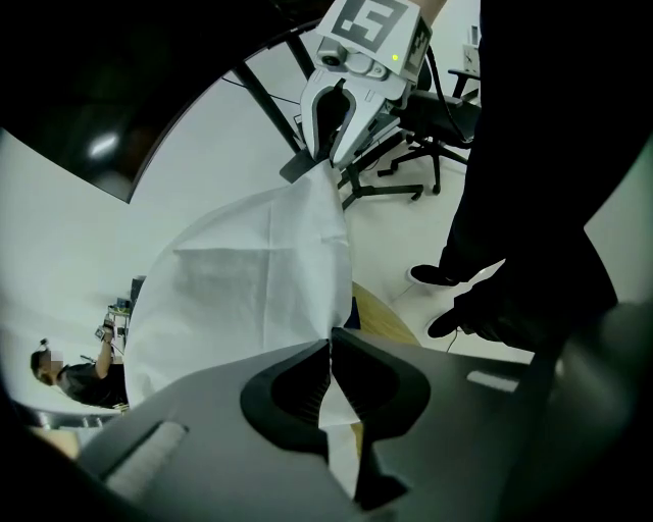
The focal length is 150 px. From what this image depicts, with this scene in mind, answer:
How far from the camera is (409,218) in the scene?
0.921 meters

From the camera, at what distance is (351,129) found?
140 millimetres

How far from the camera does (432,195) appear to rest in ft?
2.961

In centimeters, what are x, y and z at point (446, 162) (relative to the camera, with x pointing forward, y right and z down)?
(91.2, 92.3, -73.9)

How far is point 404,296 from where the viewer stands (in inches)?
32.11

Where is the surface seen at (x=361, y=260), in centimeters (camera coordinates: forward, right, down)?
(95.6, 21.2, 2.2)

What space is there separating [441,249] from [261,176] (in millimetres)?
1165

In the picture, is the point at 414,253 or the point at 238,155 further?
the point at 414,253

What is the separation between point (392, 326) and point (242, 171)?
0.975 metres

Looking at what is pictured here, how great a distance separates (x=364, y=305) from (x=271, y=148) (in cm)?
92.3

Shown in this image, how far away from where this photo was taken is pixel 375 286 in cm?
88.5

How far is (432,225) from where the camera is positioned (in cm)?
85.9

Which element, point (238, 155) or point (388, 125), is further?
point (238, 155)

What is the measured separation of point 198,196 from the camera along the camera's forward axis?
68.2 cm

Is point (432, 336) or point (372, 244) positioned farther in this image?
point (372, 244)

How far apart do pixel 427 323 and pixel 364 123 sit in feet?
3.102

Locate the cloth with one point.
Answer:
(255, 297)

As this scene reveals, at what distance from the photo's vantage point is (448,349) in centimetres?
65.9
